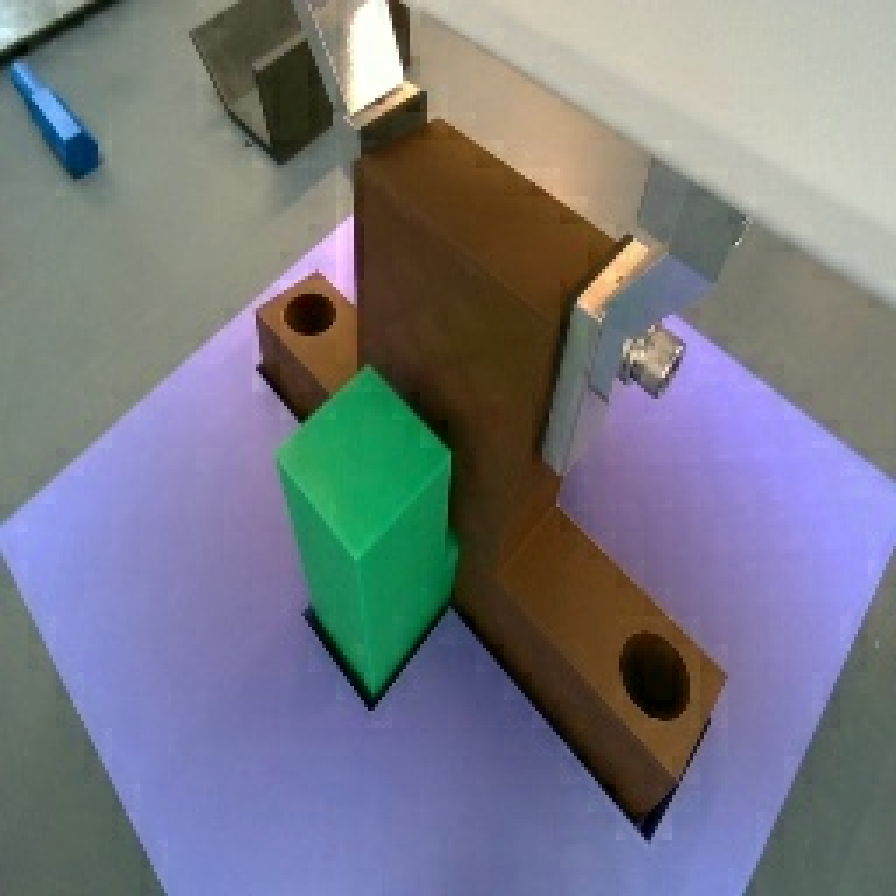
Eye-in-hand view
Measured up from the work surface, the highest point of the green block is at 12cm.
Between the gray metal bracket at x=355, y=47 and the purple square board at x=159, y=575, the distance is 14cm.
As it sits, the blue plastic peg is 2cm tall.
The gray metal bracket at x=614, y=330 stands 16cm high.
